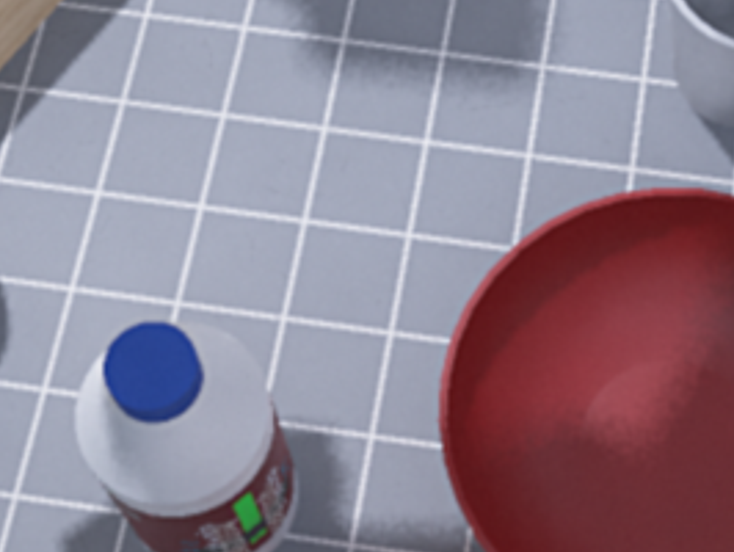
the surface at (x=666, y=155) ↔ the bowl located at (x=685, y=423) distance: 4.7 inches.
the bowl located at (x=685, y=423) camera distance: 27.2 inches.
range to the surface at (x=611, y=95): 29.7 inches.
